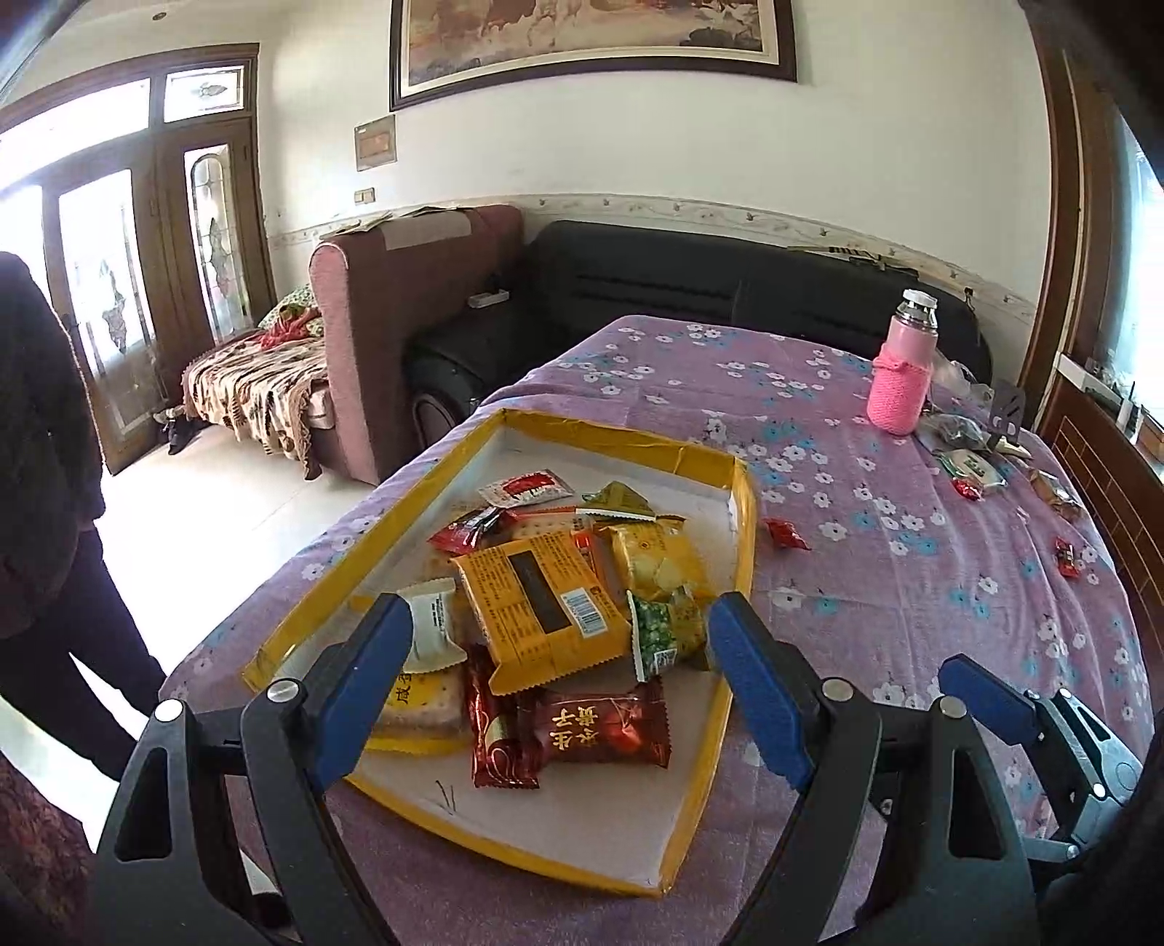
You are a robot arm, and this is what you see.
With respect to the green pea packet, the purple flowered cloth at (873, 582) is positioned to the right in the frame.
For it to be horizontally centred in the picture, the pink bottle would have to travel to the left.
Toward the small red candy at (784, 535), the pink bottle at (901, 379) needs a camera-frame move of 0.246 meters to the left, 0.163 meters down and 0.115 meters back.
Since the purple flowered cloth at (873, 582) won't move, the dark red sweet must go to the right in the image to meet it.
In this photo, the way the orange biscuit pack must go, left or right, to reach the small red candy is right.
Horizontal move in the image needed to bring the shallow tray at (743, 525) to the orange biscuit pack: left.
